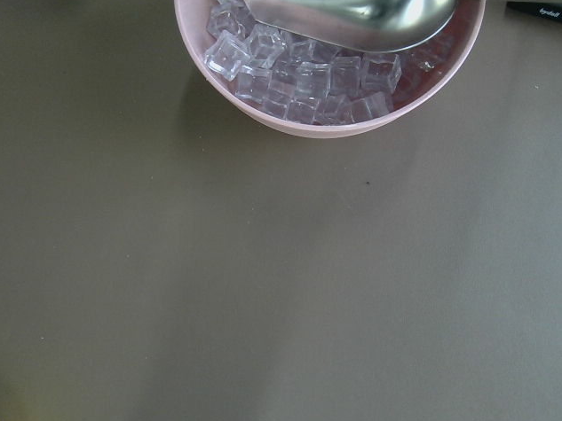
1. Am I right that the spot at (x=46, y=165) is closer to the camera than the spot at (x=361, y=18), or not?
No.
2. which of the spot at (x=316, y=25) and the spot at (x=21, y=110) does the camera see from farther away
My answer is the spot at (x=21, y=110).
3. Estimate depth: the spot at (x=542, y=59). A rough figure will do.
I'd say 35 cm.
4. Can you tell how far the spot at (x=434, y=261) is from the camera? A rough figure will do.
Somewhere near 33 cm.
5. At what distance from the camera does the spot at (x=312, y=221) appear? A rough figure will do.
It's roughly 34 cm from the lens.
